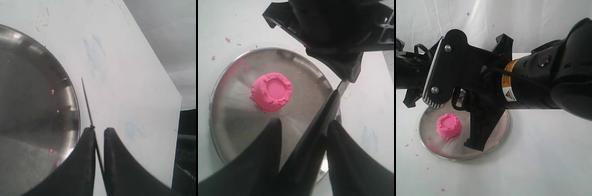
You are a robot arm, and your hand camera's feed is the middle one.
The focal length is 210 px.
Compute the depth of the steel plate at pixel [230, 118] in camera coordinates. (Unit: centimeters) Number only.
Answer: 34.9
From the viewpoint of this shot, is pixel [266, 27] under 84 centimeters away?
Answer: Yes.
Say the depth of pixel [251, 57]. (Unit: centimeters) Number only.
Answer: 41.0
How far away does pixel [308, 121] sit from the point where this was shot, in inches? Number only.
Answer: 16.5
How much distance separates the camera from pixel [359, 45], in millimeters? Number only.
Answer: 184
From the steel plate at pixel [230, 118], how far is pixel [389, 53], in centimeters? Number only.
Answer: 55.9
